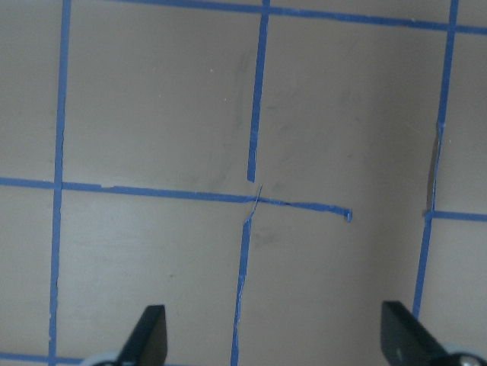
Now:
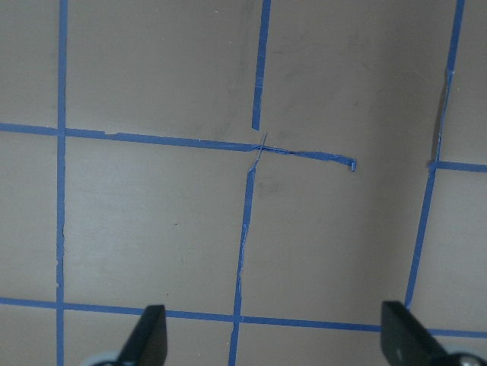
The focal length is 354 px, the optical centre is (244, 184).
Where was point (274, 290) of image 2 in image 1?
[271, 343]
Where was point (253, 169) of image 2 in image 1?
[249, 220]
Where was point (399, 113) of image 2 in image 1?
[393, 165]
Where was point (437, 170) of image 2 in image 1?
[433, 220]
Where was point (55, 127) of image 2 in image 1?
[52, 181]
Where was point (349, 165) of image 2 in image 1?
[345, 215]
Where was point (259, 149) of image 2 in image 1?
[255, 201]
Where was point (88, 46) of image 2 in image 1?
[86, 103]
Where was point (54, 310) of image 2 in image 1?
[46, 364]
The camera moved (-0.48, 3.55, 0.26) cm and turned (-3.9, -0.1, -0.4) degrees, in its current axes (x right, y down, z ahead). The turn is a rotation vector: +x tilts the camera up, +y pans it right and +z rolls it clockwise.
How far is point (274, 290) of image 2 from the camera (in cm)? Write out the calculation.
In image 1: (271, 343)
Lens distortion: small
Corrected for the turn = (271, 343) rotated by (3.9, 0.1, 0.4) degrees = (270, 315)
Disparity in y = 315 - 290 = 25 px
Pixels from centre = 315 - 184 = 131 px
Depth = (focal length · move down - pixels from centre · move ahead) / disparity = (354 · 3.55 - 131 · 0.26) / 25 = (1256.7 - 34.06) / 25 = 1222.64 / 25 = 48.9 cm
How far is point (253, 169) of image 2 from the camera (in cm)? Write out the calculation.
In image 1: (249, 220)
Lens distortion: small
Corrected for the turn = (249, 220) rotated by (3.9, 0.1, 0.4) degrees = (249, 196)
Disparity in y = 196 - 169 = 27 px
Pixels from centre = 196 - 184 = 12 px
Depth = (focal length · move down - pixels from centre · move ahead) / disparity = (354 · 3.55 - 12 · 0.26) / 27 = (1256.7 - 3.12) / 27 = 1253.58 / 27 = 46.4 cm
